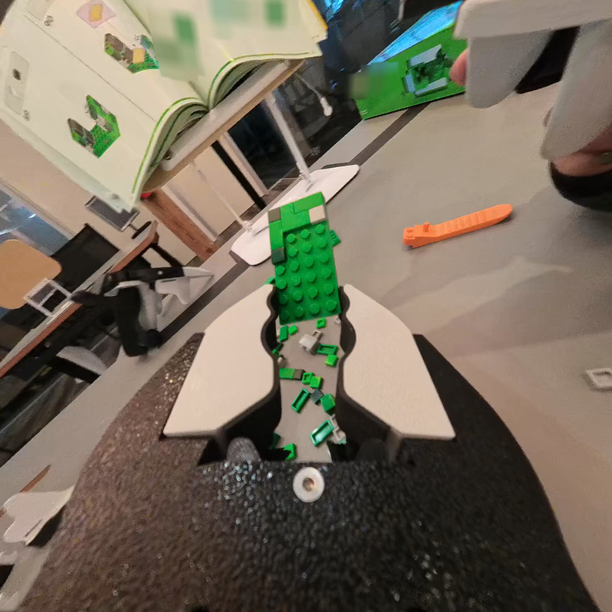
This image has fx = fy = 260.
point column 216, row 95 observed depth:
30.3 cm
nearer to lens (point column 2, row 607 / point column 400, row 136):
point column 2, row 607
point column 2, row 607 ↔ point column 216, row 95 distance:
56.6 cm
